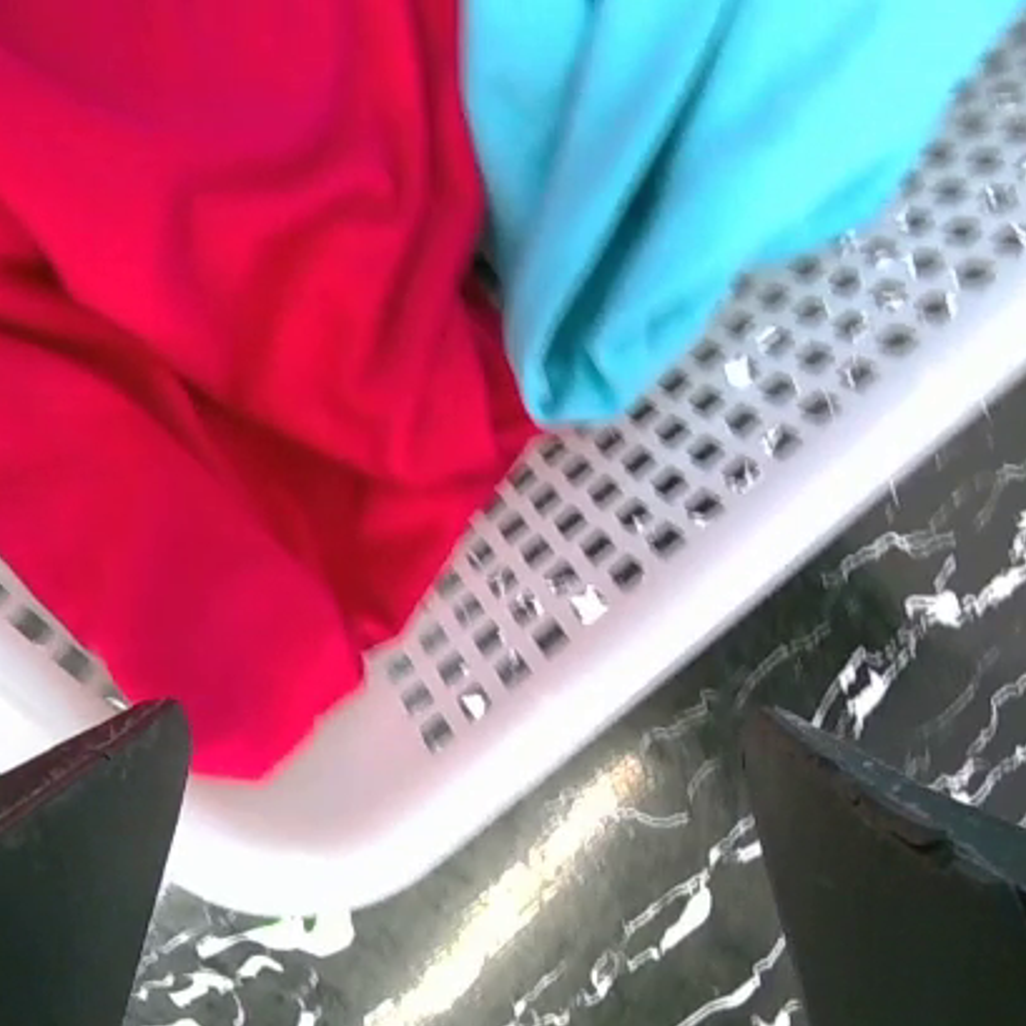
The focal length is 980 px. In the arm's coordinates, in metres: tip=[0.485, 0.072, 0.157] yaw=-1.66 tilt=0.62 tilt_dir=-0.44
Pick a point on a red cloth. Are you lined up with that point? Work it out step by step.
Red cloth: at (136, 244)
Where the gripper would land, going straight down: (381, 579)
Offset right in the image ≈ -0.047 m
Offset up in the image ≈ 0.073 m
Image right, in the arm's axes = (cos(yaw), sin(yaw)) = (cos(-1.66), sin(-1.66)) = (-0.089, -0.996)
Image up, in the arm's axes = (-sin(yaw), cos(yaw)) = (0.996, -0.089)
Move = offset right × image right + offset up × image up = -0.047 × (-0.089, -0.996) + 0.073 × (0.996, -0.089) = (0.077, 0.040) m
Goal = tip + move = (0.485, 0.072) + (0.077, 0.040) = (0.562, 0.112) m
Distance to move = √(0.077² + 0.040²) = 0.087 m
Lined up (within 0.02 m)? 0.087 ≥ 0.02, so no
